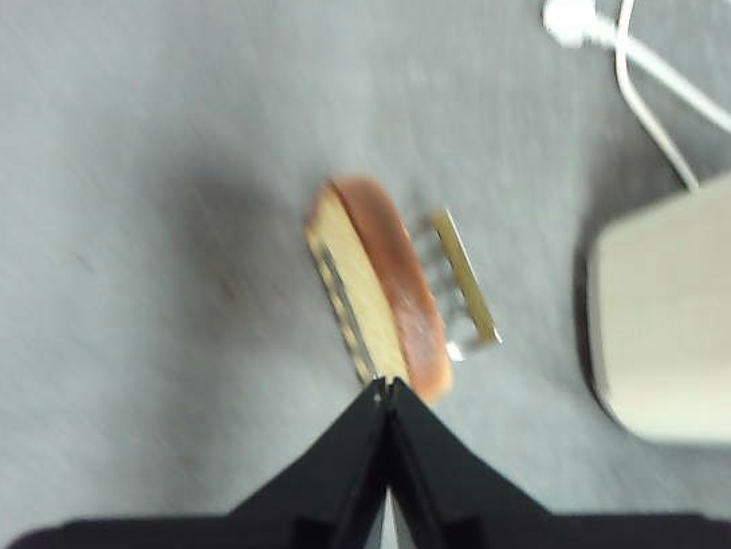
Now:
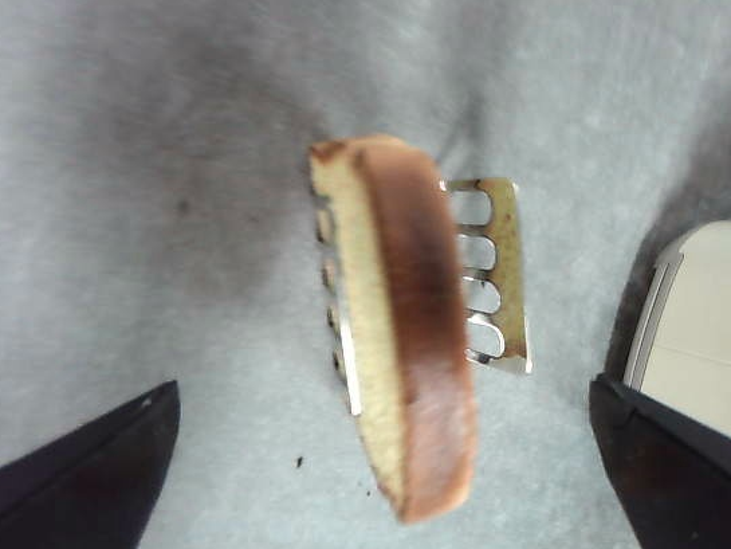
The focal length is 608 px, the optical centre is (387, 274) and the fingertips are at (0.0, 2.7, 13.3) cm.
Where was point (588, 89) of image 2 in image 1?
[494, 158]
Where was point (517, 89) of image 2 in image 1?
[442, 169]
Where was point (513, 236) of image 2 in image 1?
[459, 249]
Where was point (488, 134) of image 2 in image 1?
[431, 202]
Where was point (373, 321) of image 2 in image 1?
[364, 278]
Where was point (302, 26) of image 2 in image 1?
[281, 155]
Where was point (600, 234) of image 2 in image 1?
[537, 253]
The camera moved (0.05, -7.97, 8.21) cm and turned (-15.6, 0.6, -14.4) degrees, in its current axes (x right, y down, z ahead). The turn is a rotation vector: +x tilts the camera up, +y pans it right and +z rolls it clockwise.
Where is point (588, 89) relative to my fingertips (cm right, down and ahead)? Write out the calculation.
In image 1: (494, 158)
Lens distortion: small
Corrected for the turn = (494, 158) rotated by (15.6, -0.6, 14.4) degrees = (546, 8)
Disparity in y = 8 - 89 = -81 px
Pixels from centre = 8 - 274 = -266 px
Depth = (focal length × move down - pixels from centre × move ahead) / disparity = (608 × (-7.97) - (-266) × 8.21) / (-81) = (-4845.76 - (-2183.86)) / (-81) = -2661.9 / (-81) = 32.9 cm
Right of the camera = (x - centre x) × depth / focal length = (588 - 387) × 32.9 / 608 = 10.9 cm
Down from the camera = (y - centre y) × depth / focal length = (89 - 274) × 32.9 / 608 = -10.0 cm
From the fingertips = (right, down, depth) - fingertips = (10.9, -10.0, 32.9) - (0.0, 2.7, 13.3) = (10.9, -12.7, 19.6) cm
Would closing now pinch that exact spot? no
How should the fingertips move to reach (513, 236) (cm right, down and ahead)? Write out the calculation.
In image 1: (459, 249)
Lens distortion: small
Corrected for the turn = (459, 249) rotated by (15.6, -0.6, 14.4) degrees = (481, 98)
Disparity in y = 98 - 236 = -138 px
Pixels from centre = 98 - 274 = -176 px
Depth = (focal length × move down - pixels from centre × move ahead) / disparity = (608 × (-7.97) - (-176) × 8.21) / (-138) = (-4845.76 - (-1444.96)) / (-138) = -3400.8 / (-138) = 24.6 cm
Right of the camera = (x - centre x) × depth / focal length = (513 - 387) × 24.6 / 608 = 5.1 cm
Down from the camera = (y - centre y) × depth / focal length = (236 - 274) × 24.6 / 608 = -1.5 cm
From the fingertips = (right, down, depth) - fingertips = (5.1, -1.5, 24.6) - (0.0, 2.7, 13.3) = (5.1, -4.2, 11.3) cm
Would closing now pinch that exact spot? no
